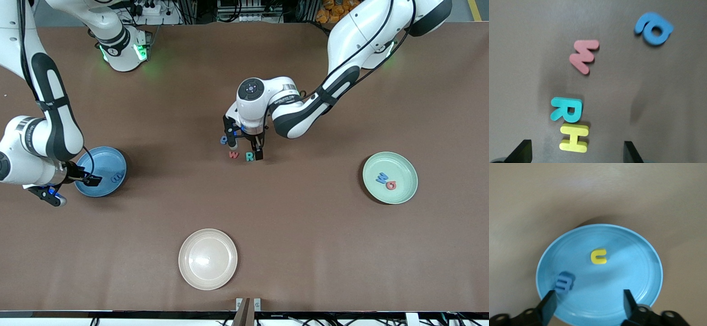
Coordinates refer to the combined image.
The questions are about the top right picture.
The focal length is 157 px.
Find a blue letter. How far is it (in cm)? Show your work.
Pixel: (653, 28)
Edge pixels: (639, 18), (666, 39)
Apparent size = sqrt((666 - 639)**2 + (39 - 18)**2) = 34 px
Physical size ~ 3.3 cm
Distance = focal length * physical size / apparent size = 157 * 3.3 / 34 = 15.2 cm
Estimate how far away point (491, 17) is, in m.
0.17
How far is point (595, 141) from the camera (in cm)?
18.0
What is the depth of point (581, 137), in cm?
18.1
